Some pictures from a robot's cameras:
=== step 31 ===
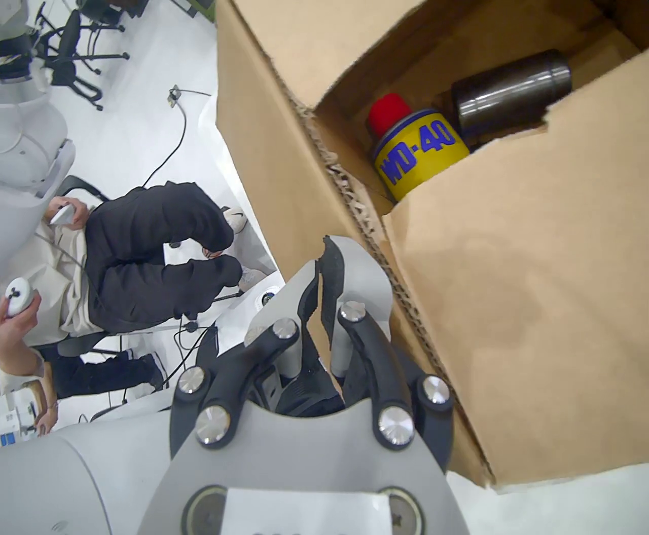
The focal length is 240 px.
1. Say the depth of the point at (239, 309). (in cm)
75.0 cm
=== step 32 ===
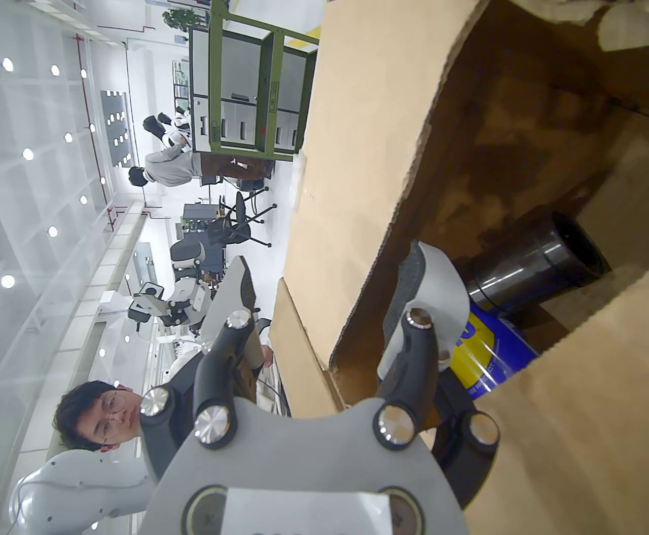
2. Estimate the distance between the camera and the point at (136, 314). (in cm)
39.4 cm
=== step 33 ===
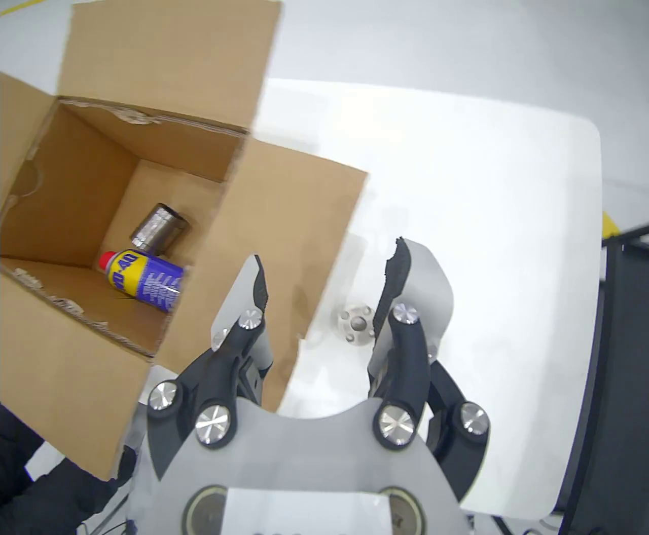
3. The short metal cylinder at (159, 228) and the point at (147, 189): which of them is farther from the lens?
the point at (147, 189)
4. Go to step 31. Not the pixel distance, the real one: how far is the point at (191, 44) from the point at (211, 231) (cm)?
137.7 cm
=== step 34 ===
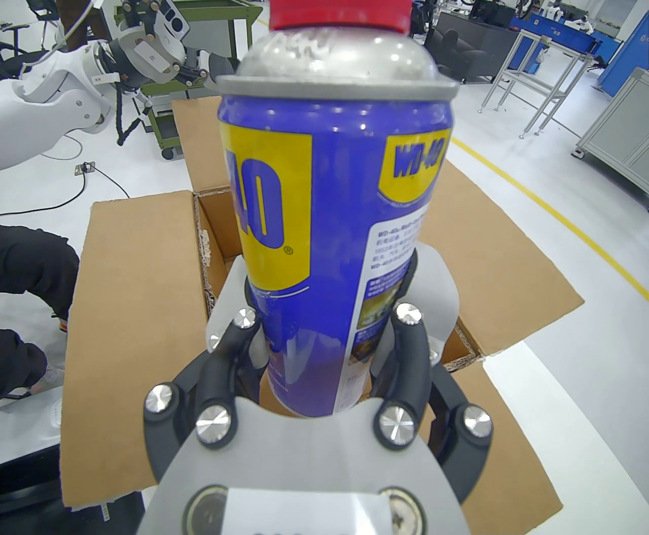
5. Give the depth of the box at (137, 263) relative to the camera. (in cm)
25.0 cm
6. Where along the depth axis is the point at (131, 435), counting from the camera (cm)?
16.9 cm
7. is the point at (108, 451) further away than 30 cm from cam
no
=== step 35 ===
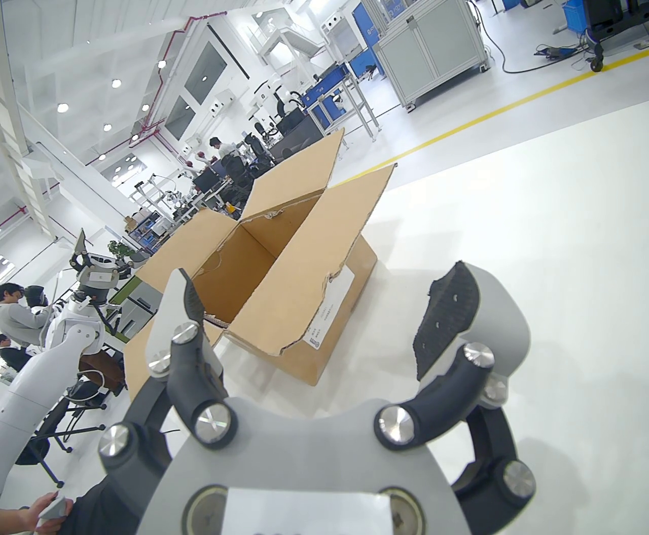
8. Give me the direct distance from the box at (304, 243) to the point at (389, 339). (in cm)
17.1 cm
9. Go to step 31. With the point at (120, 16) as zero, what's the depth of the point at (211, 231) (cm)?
-101.3 cm
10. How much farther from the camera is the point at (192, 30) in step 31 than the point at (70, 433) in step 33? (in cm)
116.2 cm
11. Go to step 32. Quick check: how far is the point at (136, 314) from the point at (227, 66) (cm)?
154.4 cm
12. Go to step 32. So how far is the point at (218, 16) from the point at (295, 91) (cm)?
61.2 cm
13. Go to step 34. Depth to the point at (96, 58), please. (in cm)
26.5 cm
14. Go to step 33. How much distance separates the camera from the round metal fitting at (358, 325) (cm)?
33.2 cm
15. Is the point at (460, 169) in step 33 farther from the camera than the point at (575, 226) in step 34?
no
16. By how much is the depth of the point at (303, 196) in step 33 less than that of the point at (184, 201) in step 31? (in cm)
48.3 cm
